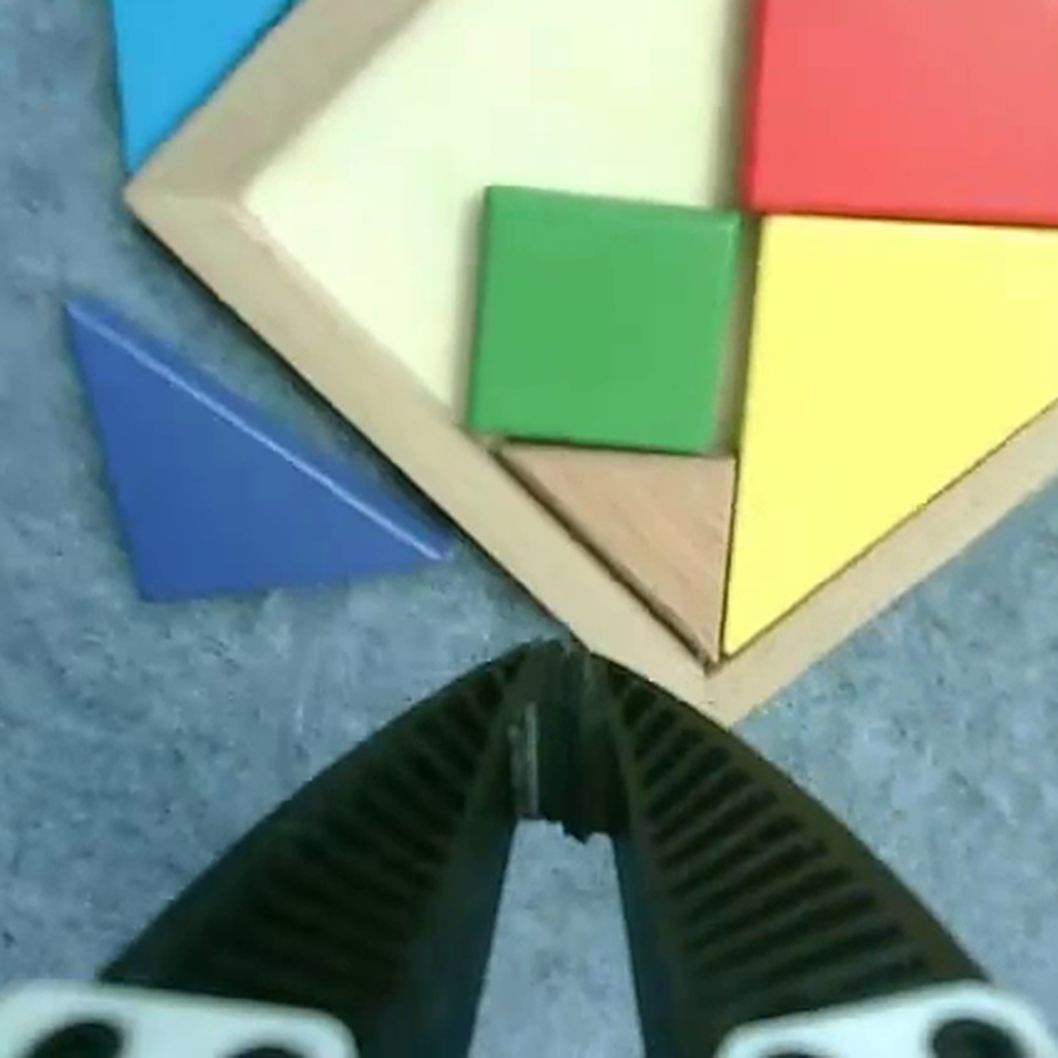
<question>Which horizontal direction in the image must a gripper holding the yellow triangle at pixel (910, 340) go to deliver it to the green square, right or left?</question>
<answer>left</answer>
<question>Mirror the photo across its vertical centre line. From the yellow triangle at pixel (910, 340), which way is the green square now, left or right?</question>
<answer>right</answer>
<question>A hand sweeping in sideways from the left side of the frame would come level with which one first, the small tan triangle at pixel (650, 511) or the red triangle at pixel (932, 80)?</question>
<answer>the small tan triangle</answer>
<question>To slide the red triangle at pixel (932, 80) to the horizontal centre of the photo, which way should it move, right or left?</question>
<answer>left</answer>
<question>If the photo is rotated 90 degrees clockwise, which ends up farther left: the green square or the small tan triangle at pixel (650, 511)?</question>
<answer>the small tan triangle</answer>
